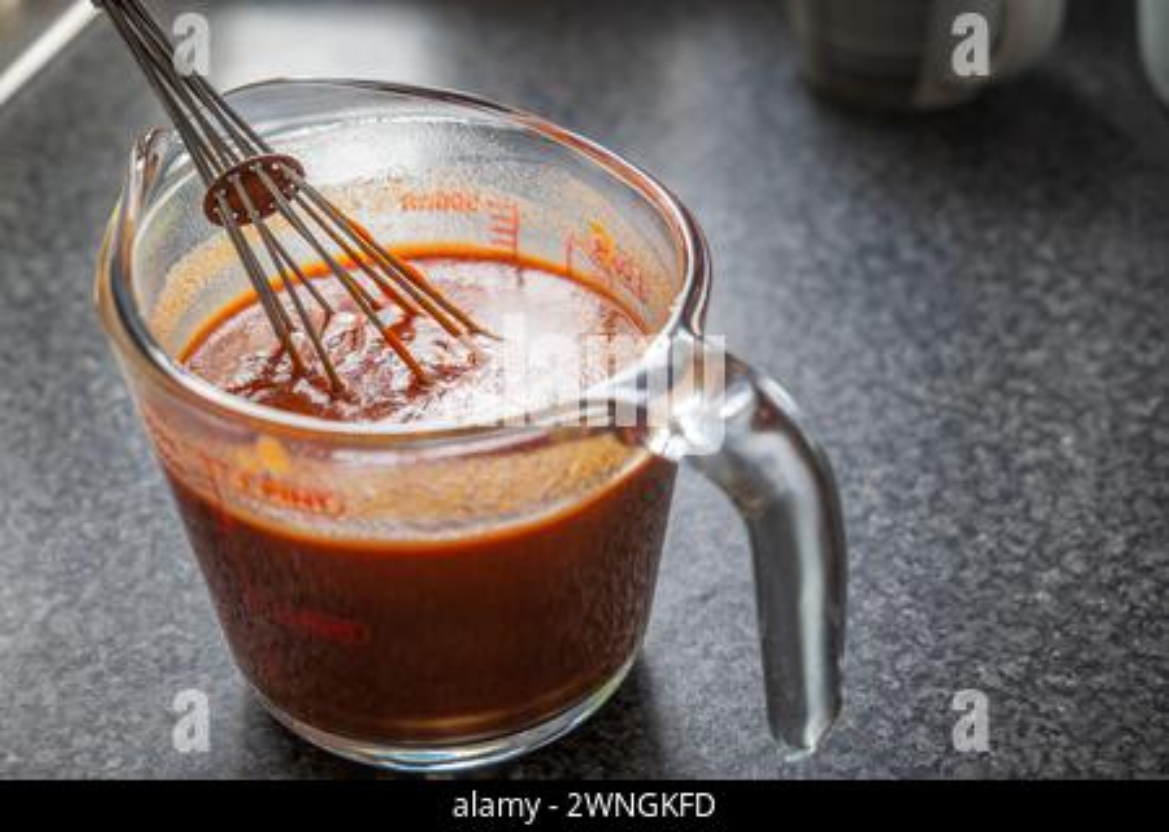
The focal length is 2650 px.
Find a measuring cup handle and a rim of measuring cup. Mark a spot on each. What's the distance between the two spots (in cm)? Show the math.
Measuring cup handle: at (780, 539), depth ≈ 50.4 cm
Rim of measuring cup: at (403, 432), depth ≈ 48.7 cm
Gap across the image ≈ 7.3 cm
Depth gap = 50.4 − 48.7 = 1.7 cm
Straight-line distance = √(gap across the image² + depth gap²) = √(7.3² + 1.7²) = 7.5 cm
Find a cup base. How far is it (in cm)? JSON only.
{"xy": [455, 750], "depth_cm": 54.4}
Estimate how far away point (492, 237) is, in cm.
58.5
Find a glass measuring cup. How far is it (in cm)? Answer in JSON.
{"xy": [466, 513], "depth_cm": 50.2}
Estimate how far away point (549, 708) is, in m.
0.547
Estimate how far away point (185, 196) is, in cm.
55.4
